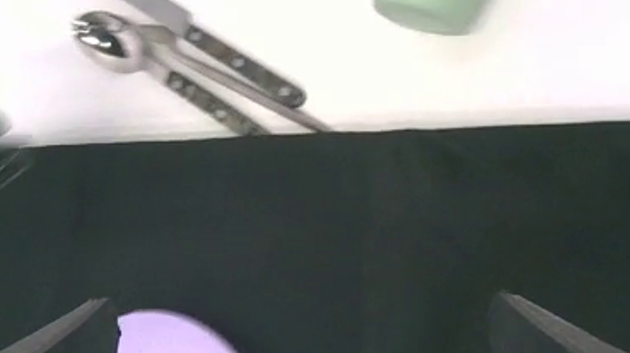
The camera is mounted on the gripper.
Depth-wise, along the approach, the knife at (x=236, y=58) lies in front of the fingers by 12 inches.
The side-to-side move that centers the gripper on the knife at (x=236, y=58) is 2 inches to the left.
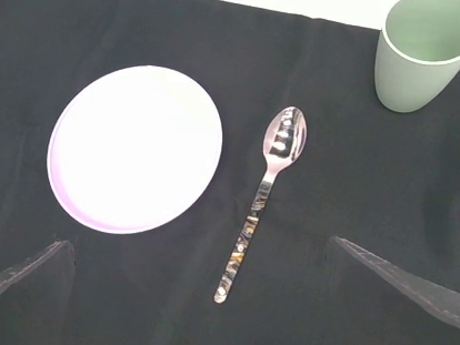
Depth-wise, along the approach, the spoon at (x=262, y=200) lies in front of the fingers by 8 inches.
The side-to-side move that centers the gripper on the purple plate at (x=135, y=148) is 3 inches to the left.
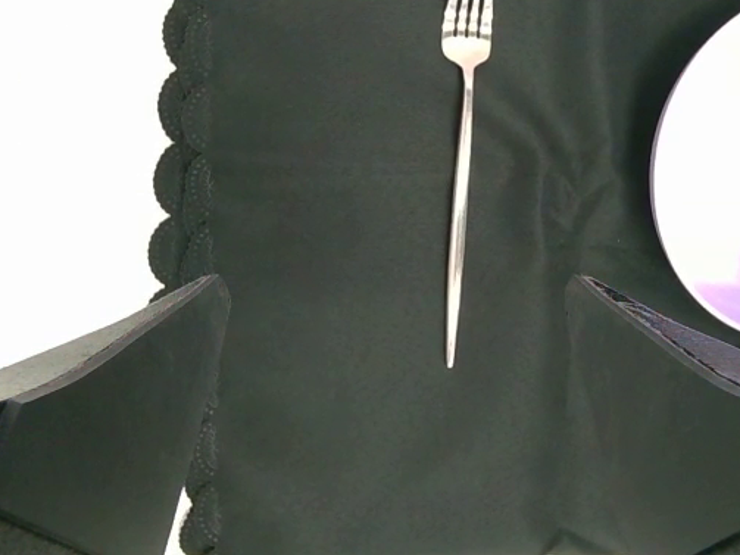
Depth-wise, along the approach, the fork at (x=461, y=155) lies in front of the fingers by 6 inches.
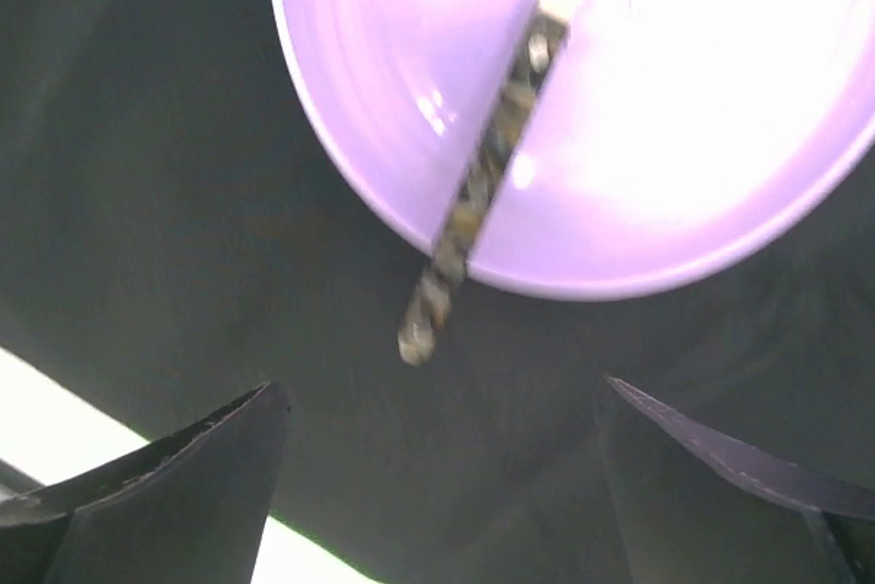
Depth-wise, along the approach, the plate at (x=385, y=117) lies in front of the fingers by 4 inches.
